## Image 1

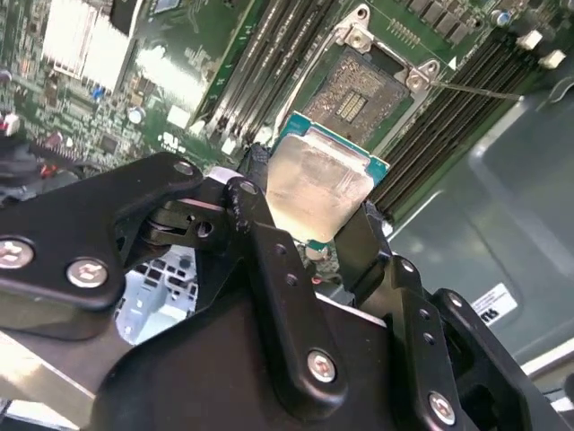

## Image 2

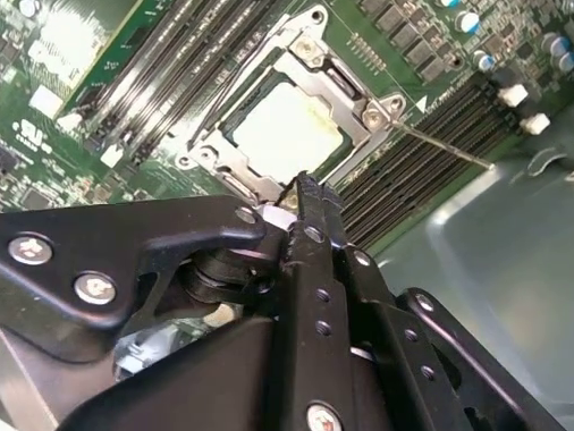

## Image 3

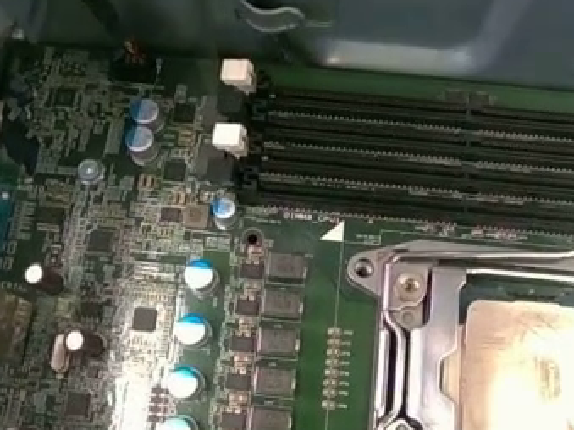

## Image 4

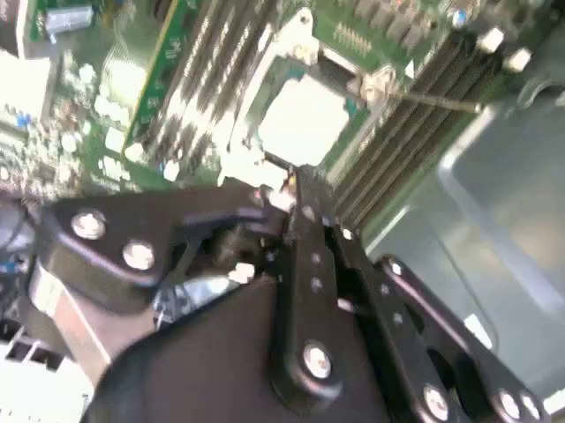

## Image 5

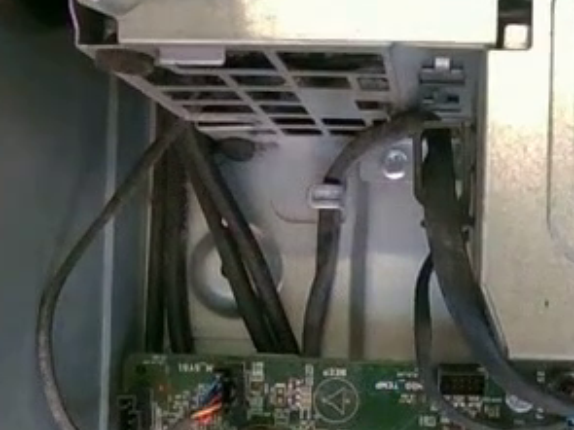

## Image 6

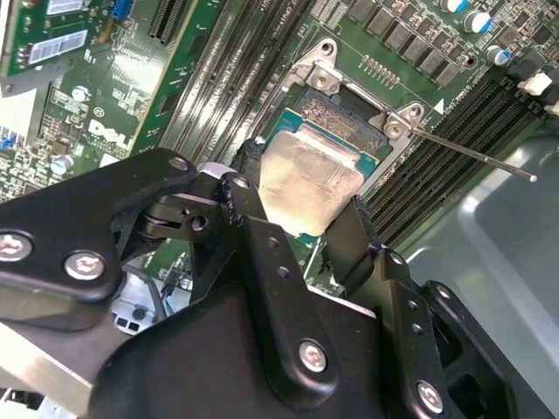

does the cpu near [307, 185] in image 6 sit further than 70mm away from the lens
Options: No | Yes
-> Yes
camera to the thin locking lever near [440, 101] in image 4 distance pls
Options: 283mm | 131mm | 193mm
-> 193mm
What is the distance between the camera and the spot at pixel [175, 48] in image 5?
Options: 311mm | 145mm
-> 145mm
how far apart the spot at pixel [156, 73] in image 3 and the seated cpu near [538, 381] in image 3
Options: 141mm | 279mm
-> 141mm
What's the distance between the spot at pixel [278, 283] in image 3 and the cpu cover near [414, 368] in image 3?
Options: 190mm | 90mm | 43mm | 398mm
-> 43mm
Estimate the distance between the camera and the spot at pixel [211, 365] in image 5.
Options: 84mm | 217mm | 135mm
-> 217mm
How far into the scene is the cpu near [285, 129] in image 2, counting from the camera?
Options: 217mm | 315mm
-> 217mm
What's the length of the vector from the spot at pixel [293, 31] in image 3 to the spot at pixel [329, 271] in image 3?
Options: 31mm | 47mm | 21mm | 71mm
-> 71mm
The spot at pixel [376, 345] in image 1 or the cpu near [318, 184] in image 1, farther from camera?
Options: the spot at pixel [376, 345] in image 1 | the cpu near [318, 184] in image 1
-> the cpu near [318, 184] in image 1
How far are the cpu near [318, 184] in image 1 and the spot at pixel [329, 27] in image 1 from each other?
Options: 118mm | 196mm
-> 118mm
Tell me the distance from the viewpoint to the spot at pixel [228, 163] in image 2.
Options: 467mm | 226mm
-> 226mm
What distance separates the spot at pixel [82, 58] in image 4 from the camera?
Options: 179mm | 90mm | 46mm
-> 179mm
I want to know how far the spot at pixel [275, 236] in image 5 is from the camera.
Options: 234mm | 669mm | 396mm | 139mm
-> 234mm
